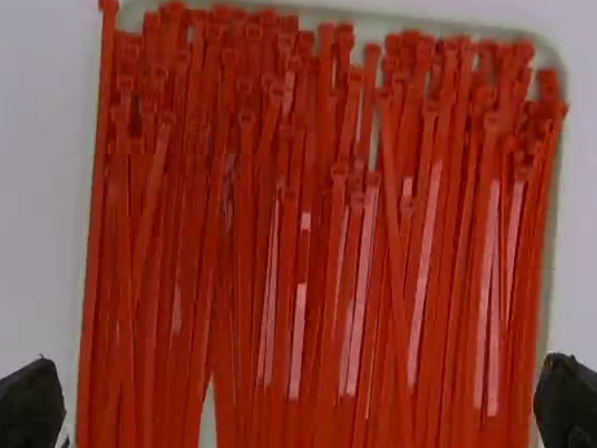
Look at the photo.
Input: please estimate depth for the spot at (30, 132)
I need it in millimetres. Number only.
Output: 271
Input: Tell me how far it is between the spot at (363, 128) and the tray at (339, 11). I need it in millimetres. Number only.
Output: 67
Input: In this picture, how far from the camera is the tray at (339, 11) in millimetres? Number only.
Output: 278
